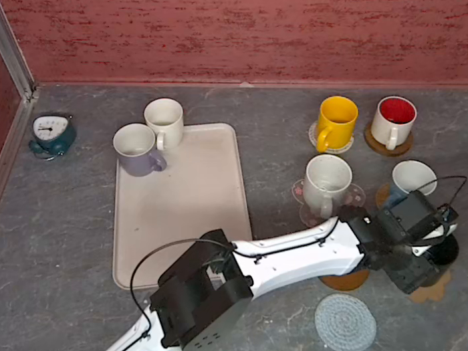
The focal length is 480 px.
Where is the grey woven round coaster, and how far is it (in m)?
(343, 324), 0.862 m
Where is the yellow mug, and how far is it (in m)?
(337, 115), 1.090 m
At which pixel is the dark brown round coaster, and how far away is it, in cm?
(368, 138), 112.5 cm
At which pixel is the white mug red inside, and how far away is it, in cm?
(395, 116), 109.1 cm
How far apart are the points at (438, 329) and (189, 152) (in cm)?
61.3
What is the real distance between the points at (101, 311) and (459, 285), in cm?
66.8
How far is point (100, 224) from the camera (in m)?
0.994
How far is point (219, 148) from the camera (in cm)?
111.1
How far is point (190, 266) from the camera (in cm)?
57.4
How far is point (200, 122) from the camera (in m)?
1.181
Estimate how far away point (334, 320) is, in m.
0.866
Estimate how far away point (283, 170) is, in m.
1.079
